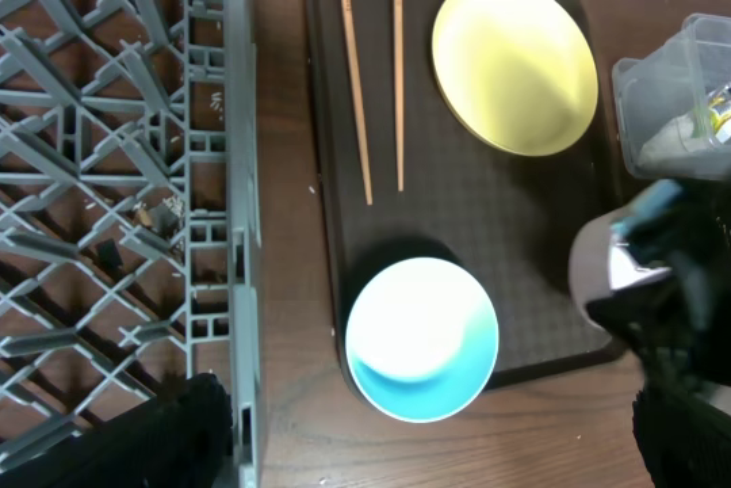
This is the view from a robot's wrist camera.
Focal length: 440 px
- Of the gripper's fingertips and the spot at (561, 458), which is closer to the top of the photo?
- the gripper's fingertips
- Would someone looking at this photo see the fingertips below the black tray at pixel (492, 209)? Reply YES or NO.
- YES
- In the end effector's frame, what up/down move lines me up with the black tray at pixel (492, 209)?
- down 8.1 cm
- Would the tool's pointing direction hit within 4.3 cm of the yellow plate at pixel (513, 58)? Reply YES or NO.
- NO
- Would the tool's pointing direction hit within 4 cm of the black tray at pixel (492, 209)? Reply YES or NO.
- NO
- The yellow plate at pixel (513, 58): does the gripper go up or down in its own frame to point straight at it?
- up
